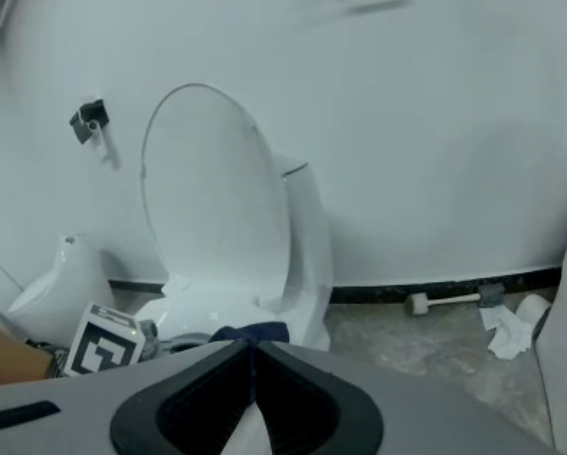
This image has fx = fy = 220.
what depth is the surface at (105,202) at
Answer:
about 96.2 centimeters
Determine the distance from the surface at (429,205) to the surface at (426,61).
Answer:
about 38.9 centimeters
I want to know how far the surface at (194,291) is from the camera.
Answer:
about 44.6 centimeters
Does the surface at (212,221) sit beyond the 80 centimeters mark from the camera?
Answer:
no
